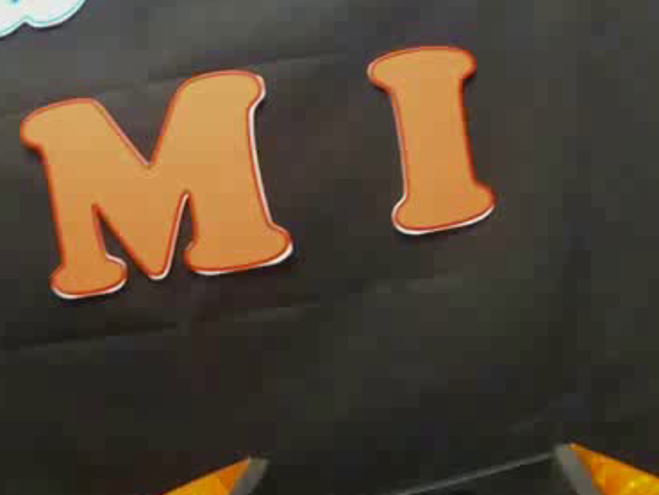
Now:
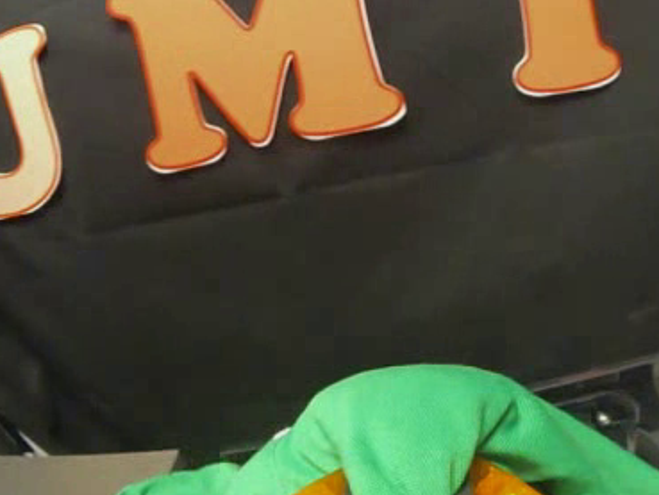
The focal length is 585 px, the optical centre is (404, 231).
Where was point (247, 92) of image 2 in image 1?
[145, 227]
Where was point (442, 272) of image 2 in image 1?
[329, 396]
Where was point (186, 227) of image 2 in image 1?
[90, 348]
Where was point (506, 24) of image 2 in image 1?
[386, 166]
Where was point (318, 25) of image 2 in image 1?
[213, 167]
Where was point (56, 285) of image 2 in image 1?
out of view
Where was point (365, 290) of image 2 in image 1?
[257, 414]
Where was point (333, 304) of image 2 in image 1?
[226, 428]
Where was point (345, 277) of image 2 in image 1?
[237, 402]
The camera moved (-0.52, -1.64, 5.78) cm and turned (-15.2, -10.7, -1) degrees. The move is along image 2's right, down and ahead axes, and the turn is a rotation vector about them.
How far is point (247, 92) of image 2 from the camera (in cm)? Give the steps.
Match in image 1: (145, 227)
Lens distortion: too large to triangulate
Depth: about 77.2 cm
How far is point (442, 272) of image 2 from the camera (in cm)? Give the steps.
Match in image 1: (329, 396)
Lens distortion: too large to triangulate
Depth: about 86.0 cm
